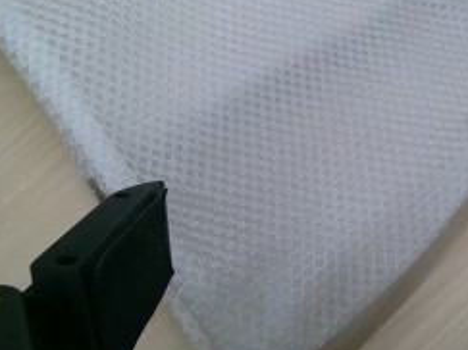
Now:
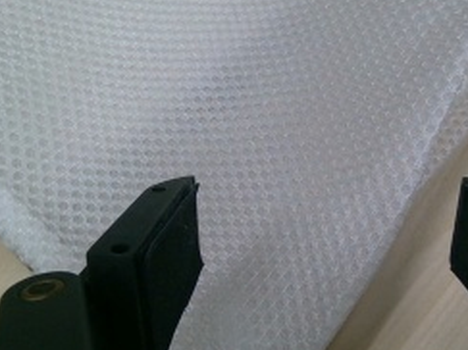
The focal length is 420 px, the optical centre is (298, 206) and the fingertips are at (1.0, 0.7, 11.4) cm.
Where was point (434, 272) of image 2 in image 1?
[464, 279]
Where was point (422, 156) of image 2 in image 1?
out of view
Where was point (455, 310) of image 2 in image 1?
out of view
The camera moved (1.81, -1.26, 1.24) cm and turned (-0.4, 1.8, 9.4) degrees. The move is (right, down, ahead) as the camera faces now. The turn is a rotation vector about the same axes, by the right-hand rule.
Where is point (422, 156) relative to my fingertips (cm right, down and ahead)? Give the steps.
In image 1: out of view, so can't triangulate
Estimated depth ≈ 14.6 cm
Right of the camera = (x - centre x) * depth / focal length = (422 - 298) * 14.6 / 420 = 4.3 cm
Down from the camera = (y - centre y) * depth / focal length = (156 - 206) * 14.6 / 420 = -1.7 cm
Offset = (right, down, depth) - fingertips = (4.3, -1.7, 14.6) - (1.0, 0.7, 11.4) = (3.3, -2.4, 3.2) cm
If I closed now, would that point be between the fingertips? no
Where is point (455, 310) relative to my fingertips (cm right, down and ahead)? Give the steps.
In image 1: out of view, so can't triangulate
Estimated depth ≈ 14.6 cm
Right of the camera = (x - centre x) * depth / focal length = (455 - 298) * 14.6 / 420 = 5.5 cm
Down from the camera = (y - centre y) * depth / focal length = (310 - 206) * 14.6 / 420 = 3.6 cm
Offset = (right, down, depth) - fingertips = (5.5, 3.6, 14.6) - (1.0, 0.7, 11.4) = (4.5, 2.9, 3.2) cm
If I closed now, would that point be between the fingertips? no
